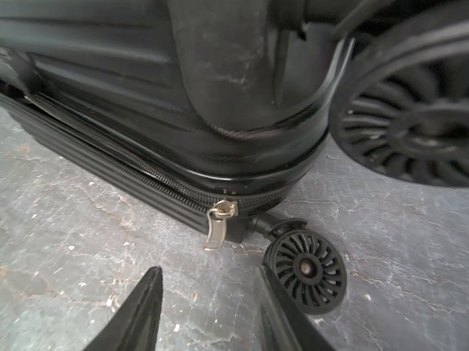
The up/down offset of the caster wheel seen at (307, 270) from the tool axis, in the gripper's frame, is 1.7 in down.
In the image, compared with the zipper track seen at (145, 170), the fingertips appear lower.
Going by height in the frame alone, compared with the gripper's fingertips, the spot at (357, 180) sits higher.
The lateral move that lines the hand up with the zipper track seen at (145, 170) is 1.7 in left.
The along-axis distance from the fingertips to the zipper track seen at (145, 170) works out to 2.2 in.
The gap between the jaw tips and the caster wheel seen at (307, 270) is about 3.8 in.
